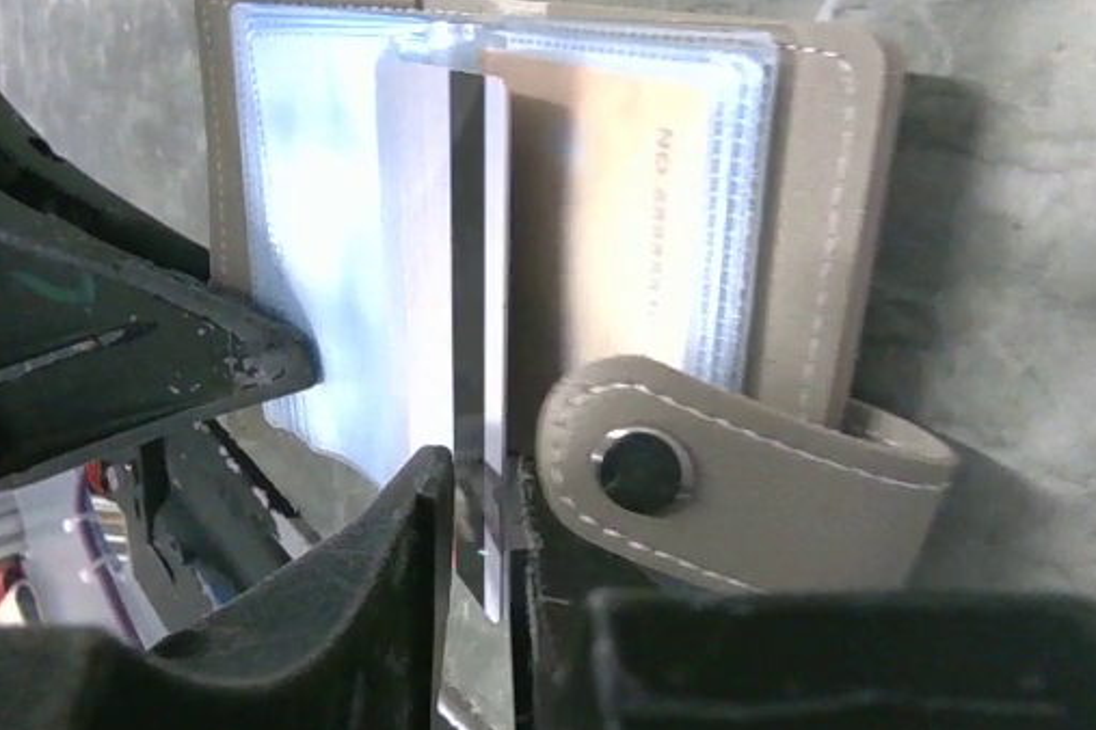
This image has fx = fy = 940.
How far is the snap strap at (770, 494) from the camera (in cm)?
10.8
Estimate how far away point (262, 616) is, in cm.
8.4
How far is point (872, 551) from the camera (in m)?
0.105
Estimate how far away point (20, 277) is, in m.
0.194
